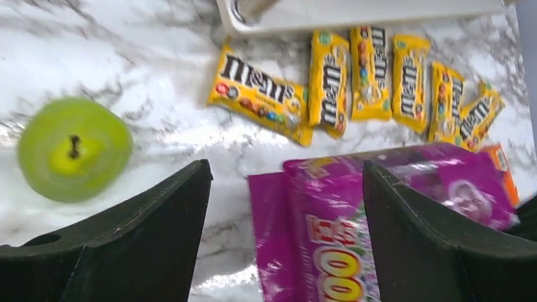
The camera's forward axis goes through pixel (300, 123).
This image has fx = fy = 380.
Question: Give the packet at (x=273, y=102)'s location relative to the fingertip point as (x, y, z) in centimetres; axes follow the camera with x right, y down, z forward.
Answer: (-2.1, -4.1, 23.4)

